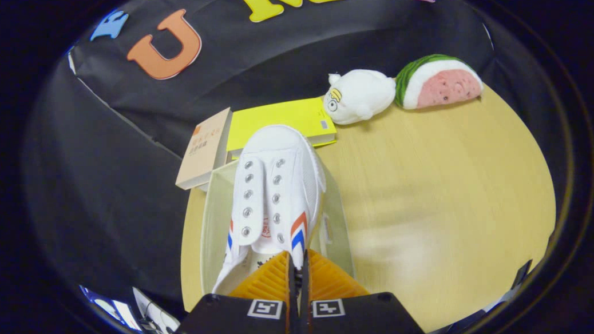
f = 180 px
**Relative to the white plush toy at (358, 97), how far back does the spot at (196, 90) sit? Give it in mm. A rough figure will do. Use a full sentence.**
With the white plush toy at (358, 97) set to zero depth, the spot at (196, 90) sits at 194 millimetres.

**Give the 3D distance separating the yellow book at (276, 120) and the spot at (419, 196). Give it in mm. A rough figure will do. Use a full sentence.**
The vector from the yellow book at (276, 120) to the spot at (419, 196) has a length of 379 millimetres.

**So which is further, the tan book at (205, 148) or the spot at (419, 196)? Use a full sentence.**
Between the tan book at (205, 148) and the spot at (419, 196), the greater distance from the camera belongs to the tan book at (205, 148).

**What's the as-the-crow-flies distance from the wooden table at (442, 204) to the white shoe at (271, 193)? Give it in mm. A rough figure will do. Use a full sentence.**
Taking depth into account, the wooden table at (442, 204) and the white shoe at (271, 193) are 315 millimetres apart.

**Estimate the real-world distance between the tan book at (205, 148) and the white plush toy at (358, 97). Give it in mm. A rough figure will do. Use a full sentence.**
The segment joining the tan book at (205, 148) and the white plush toy at (358, 97) has a length of 405 millimetres.

**Which is at a greater distance from the camera, the wooden table at (442, 204) or the spot at (253, 284)? Use a full sentence.**
Of the wooden table at (442, 204) and the spot at (253, 284), the one sitting further away is the wooden table at (442, 204).

**Determine whether the yellow book at (276, 120) is positioned at a distance of less than 900 millimetres from the camera. Reply YES or NO.**
YES

**Work out how far the white shoe at (271, 193) is from the camera's viewpoint. Give it in mm. A rough figure will do. Use a full sentence.**
By my estimate, the white shoe at (271, 193) is 154 millimetres from the camera.

